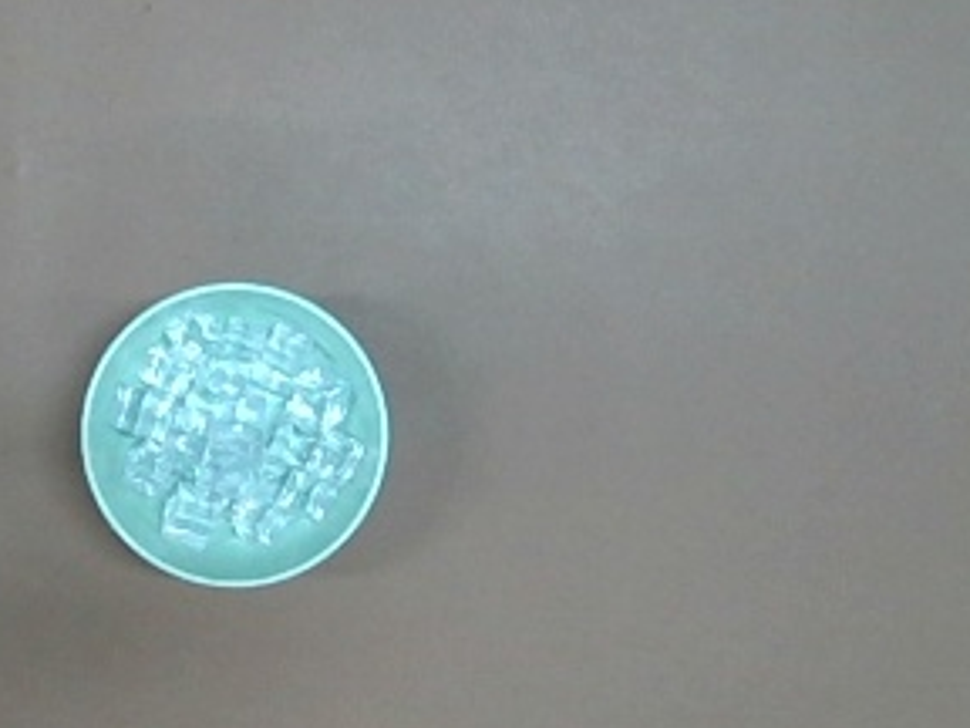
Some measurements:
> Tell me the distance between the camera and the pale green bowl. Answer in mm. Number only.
593
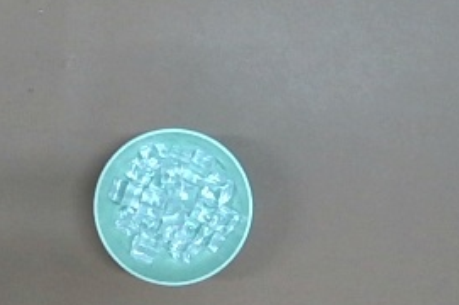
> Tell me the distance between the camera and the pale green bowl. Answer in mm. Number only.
582
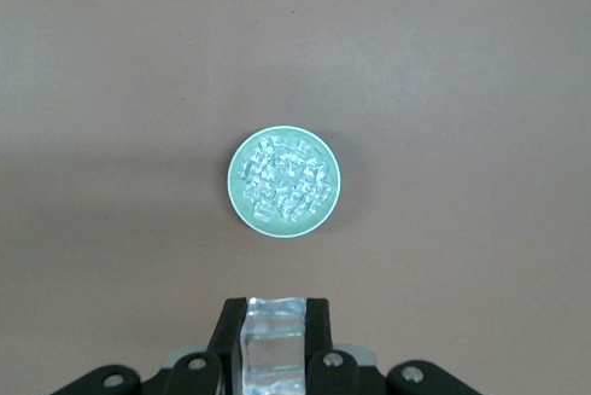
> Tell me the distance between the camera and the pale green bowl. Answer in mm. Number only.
583
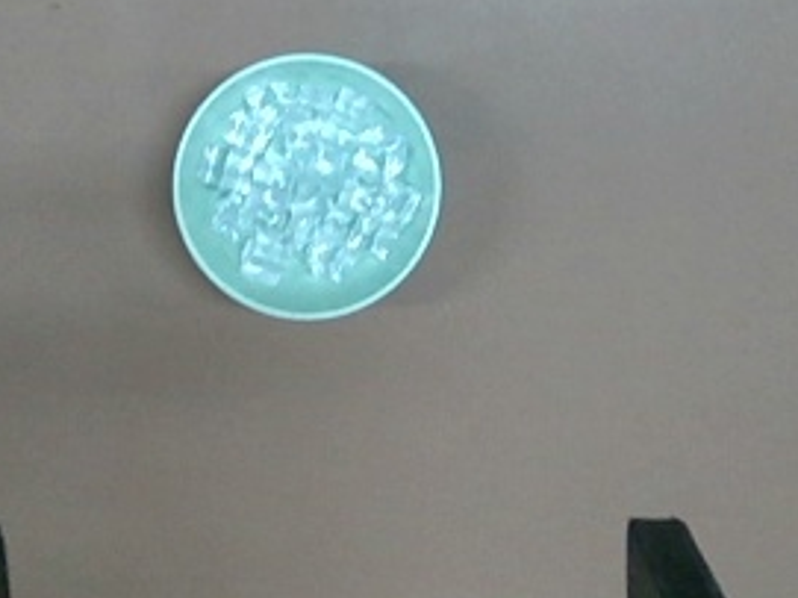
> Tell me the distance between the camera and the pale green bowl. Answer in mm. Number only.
598
